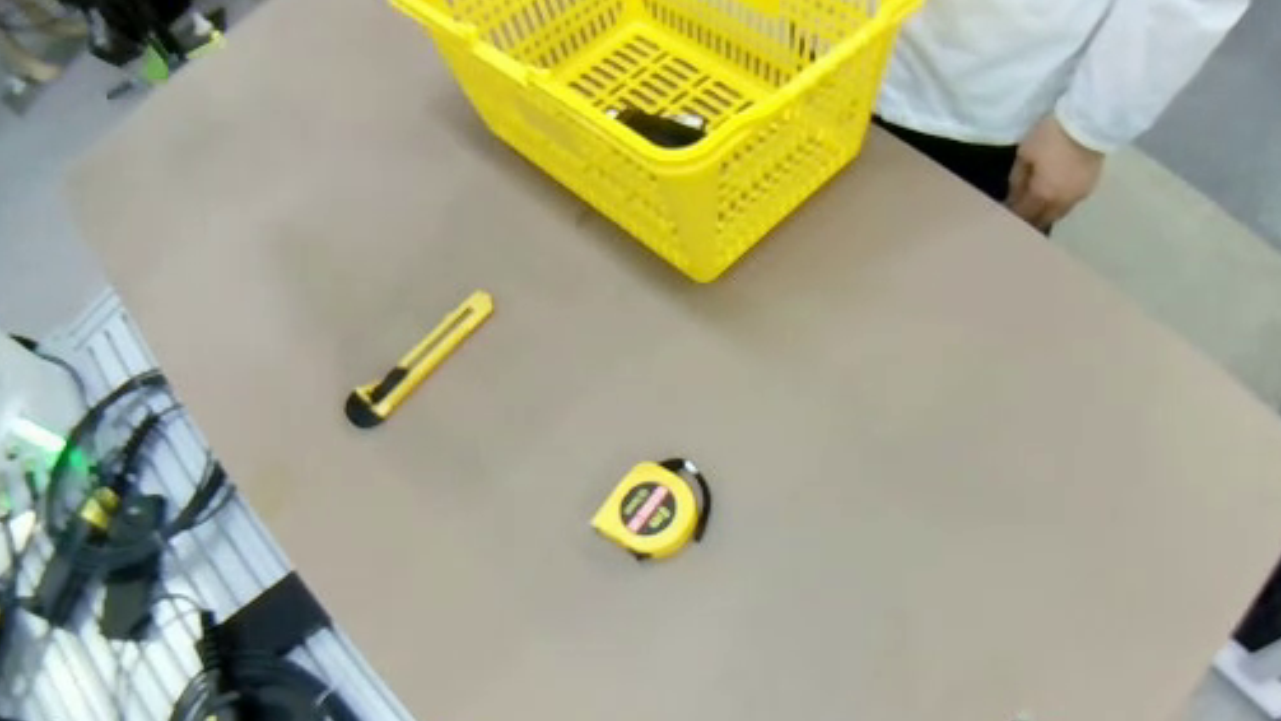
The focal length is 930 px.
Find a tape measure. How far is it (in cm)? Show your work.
Position in the image: (650, 515)
Edge pixels: (623, 547), (698, 471)
Apparent size = √((698 - 623)² + (547 - 471)²) = 107 px
Actual size ≈ 7.3 cm
Distance = focal length · actual size / apparent size = 930 · 7.3 / 107 = 63.4 cm
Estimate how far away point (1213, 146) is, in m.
1.907
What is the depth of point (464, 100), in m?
0.807
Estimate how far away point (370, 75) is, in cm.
83.9
